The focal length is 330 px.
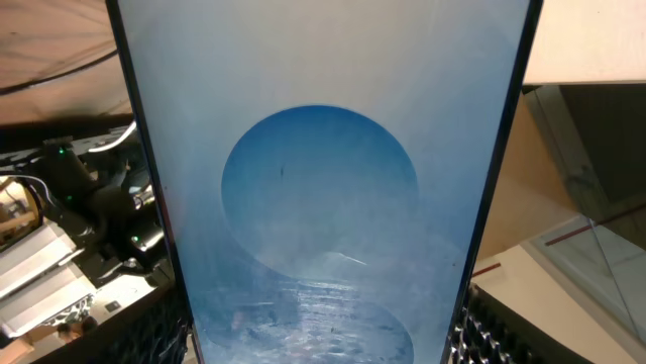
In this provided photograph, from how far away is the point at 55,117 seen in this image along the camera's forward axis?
0.431 metres

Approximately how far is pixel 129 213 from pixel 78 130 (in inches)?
6.54

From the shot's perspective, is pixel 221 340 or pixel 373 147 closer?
pixel 373 147

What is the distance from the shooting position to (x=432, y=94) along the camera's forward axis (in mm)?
65

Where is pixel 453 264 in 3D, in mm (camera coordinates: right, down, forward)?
(32, 20, 81)

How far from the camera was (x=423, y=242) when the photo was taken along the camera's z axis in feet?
0.260

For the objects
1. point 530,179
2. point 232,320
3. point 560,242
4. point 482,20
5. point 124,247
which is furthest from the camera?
point 560,242

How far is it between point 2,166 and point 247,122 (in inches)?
19.37

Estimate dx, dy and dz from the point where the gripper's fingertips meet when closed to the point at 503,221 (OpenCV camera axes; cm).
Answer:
(49.7, 7.7, 81.6)

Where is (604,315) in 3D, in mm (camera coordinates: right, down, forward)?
(1885, 903, 2195)

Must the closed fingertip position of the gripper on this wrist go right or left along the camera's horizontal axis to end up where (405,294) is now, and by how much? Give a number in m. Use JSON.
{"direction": "right", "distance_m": 0.022}

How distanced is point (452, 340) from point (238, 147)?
3.03 inches

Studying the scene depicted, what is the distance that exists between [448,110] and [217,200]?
0.055 meters

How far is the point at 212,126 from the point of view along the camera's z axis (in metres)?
0.070

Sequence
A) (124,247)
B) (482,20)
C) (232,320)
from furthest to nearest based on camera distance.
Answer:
1. (124,247)
2. (232,320)
3. (482,20)

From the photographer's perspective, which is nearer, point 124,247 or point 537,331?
point 537,331

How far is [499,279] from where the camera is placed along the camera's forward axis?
8.943 feet

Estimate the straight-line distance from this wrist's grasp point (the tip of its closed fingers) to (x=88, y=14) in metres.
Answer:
0.319

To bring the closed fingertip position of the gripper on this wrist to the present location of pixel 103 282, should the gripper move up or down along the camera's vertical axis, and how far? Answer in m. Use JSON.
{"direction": "down", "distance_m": 0.101}

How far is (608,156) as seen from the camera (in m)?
0.781

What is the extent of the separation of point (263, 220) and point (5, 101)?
40.8 centimetres

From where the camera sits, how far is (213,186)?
75 mm

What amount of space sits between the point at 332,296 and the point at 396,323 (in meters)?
0.019

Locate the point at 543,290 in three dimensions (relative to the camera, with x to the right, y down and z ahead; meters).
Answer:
(1.602, 0.796, 2.386)

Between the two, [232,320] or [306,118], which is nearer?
[306,118]

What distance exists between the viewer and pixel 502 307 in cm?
7.5

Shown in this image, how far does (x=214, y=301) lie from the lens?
0.089m
